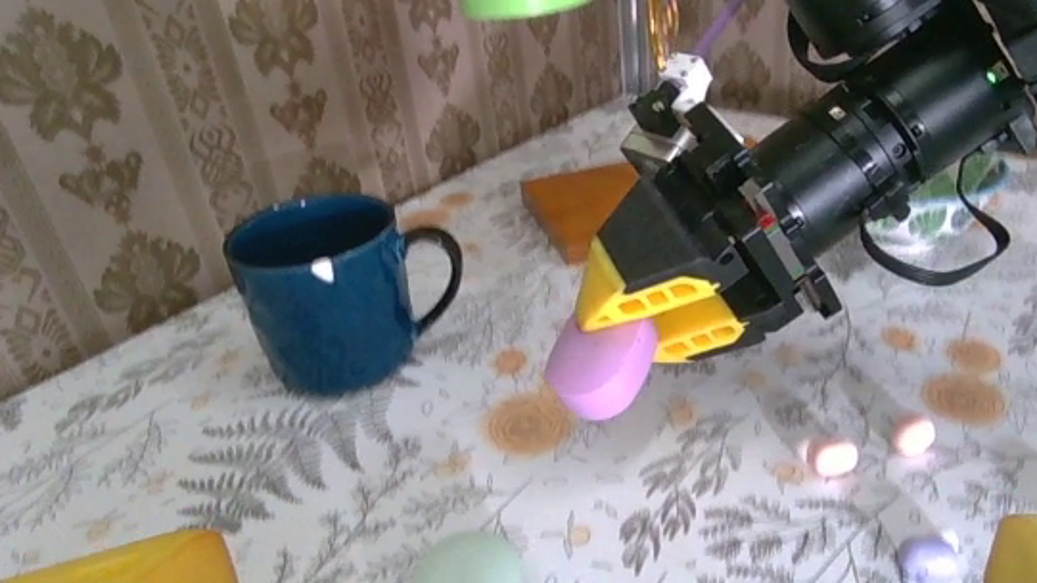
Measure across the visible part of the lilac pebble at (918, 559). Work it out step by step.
Actual size ≈ 2.1 cm
Edges: (898, 559), (957, 559)
Size in the image = 957 - 898 = 59 px
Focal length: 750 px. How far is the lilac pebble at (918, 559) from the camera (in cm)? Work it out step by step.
Depth = focal length * actual size / size in the image = 750 * 2.1 / 59 = 26.7 cm
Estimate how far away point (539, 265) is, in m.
0.52
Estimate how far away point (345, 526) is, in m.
0.33
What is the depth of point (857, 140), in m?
0.30
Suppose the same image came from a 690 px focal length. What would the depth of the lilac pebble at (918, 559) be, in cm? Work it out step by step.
Depth = focal length * actual size / size in the image = 690 * 2.1 / 59 = 24.6 cm
